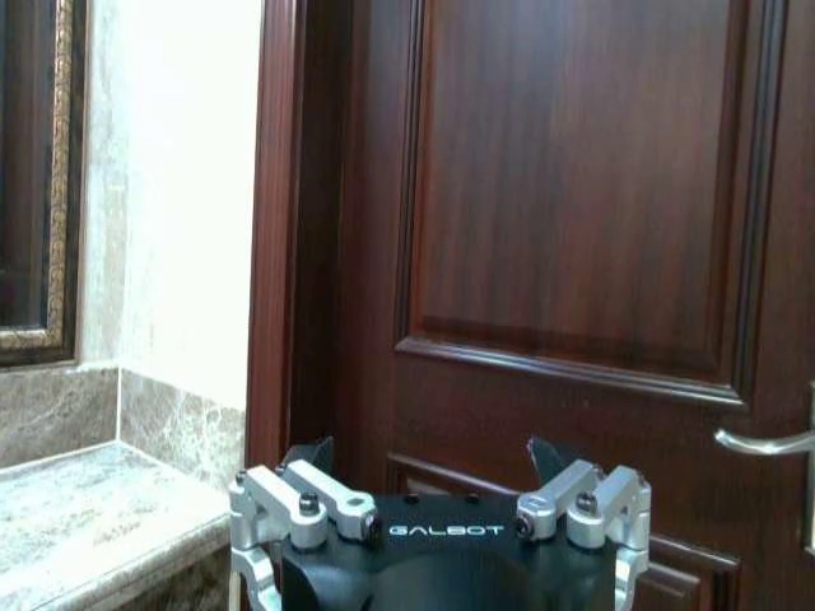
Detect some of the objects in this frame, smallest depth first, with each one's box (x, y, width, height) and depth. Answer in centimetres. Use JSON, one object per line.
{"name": "dark wooden door", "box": [332, 0, 483, 610], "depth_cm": 52.3}
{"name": "gold framed mirror", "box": [0, 0, 87, 365], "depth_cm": 69.0}

